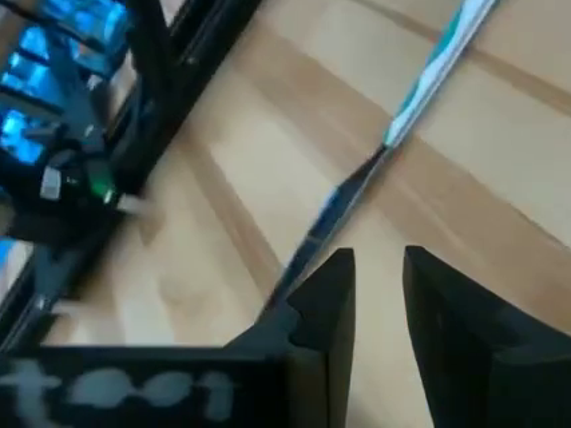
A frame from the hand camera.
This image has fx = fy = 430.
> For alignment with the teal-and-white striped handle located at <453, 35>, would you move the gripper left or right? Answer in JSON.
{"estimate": "right"}
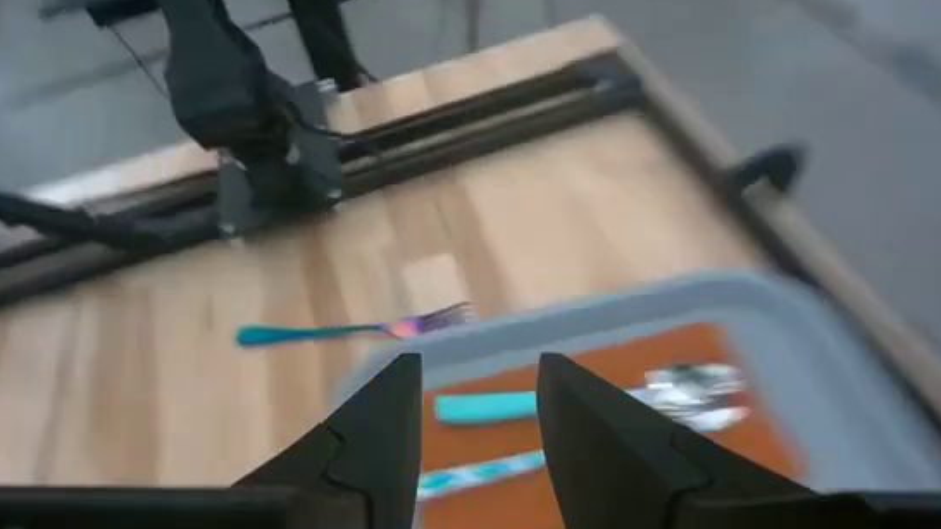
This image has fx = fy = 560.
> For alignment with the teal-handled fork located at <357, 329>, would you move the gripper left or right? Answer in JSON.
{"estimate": "left"}
